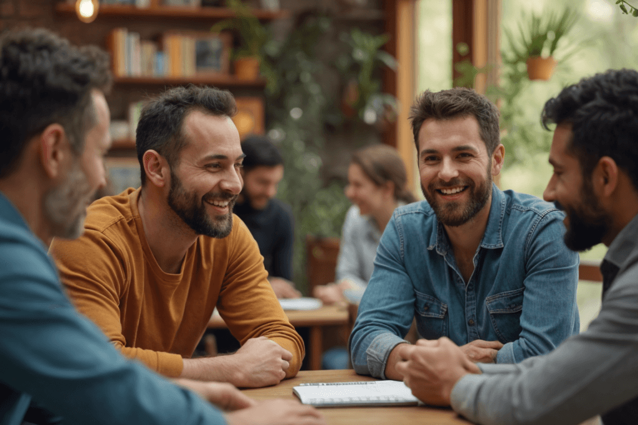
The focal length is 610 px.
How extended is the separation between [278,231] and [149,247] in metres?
2.09

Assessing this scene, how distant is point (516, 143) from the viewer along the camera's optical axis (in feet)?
10.1

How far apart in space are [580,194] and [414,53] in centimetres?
420

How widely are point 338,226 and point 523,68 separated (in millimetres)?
2316

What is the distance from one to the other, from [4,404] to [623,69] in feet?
4.51

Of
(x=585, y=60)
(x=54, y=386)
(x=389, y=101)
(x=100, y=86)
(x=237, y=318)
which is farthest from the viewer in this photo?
(x=389, y=101)

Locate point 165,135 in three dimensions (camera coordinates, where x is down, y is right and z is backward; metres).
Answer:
(-0.23, -0.46, -1.82)

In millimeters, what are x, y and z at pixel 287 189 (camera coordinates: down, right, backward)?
(-199, -272, -5289)

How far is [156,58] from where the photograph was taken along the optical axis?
522 cm

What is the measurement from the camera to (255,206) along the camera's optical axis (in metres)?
3.80

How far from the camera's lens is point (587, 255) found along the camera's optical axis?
2768 millimetres

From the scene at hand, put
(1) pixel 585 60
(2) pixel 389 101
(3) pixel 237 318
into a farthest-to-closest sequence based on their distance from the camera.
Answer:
1. (2) pixel 389 101
2. (1) pixel 585 60
3. (3) pixel 237 318

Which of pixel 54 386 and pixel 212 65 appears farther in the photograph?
pixel 212 65

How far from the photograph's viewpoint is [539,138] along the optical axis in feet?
9.93

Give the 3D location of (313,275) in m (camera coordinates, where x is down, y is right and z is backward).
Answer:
(0.53, -0.04, -5.16)

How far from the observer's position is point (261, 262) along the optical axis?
197 cm

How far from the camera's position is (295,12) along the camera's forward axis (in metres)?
5.60

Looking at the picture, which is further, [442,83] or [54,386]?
[442,83]

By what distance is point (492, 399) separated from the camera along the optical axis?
1164 millimetres

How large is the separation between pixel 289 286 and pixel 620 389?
98.6 inches

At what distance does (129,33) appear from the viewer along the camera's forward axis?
5.40 metres

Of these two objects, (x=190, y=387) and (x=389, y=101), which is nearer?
(x=190, y=387)

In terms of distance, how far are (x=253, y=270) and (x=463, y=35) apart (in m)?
2.86
